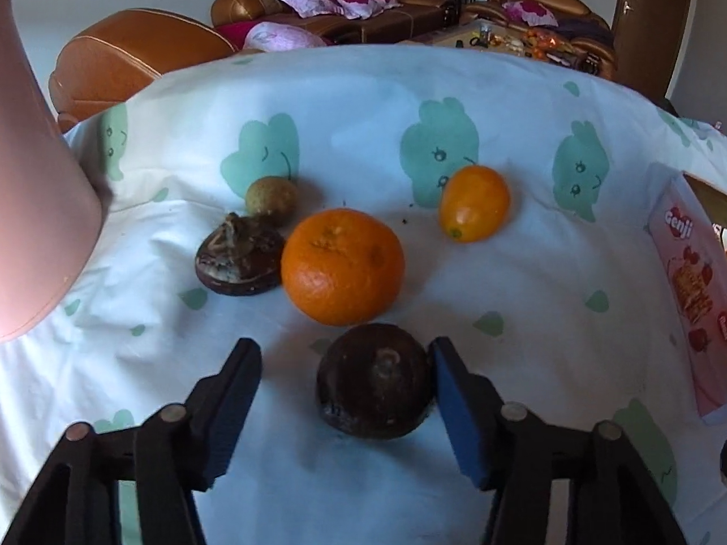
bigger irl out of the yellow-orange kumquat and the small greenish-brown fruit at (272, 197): the yellow-orange kumquat
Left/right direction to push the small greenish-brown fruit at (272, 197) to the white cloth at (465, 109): right.
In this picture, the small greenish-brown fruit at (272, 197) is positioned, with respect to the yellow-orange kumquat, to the left.
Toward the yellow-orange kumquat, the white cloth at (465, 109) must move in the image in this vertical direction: down.
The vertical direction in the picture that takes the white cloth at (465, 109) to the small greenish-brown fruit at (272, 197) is down.
